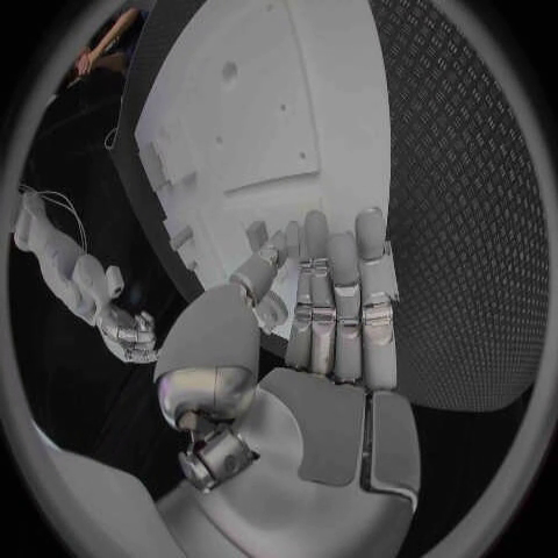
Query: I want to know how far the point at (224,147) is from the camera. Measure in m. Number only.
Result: 0.106
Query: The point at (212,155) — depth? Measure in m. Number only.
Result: 0.119
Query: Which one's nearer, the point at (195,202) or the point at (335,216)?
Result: point at (335,216)
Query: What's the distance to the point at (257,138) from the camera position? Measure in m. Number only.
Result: 0.091
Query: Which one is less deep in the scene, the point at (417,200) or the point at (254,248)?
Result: point at (417,200)
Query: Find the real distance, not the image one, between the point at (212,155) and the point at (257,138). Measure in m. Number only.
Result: 0.056
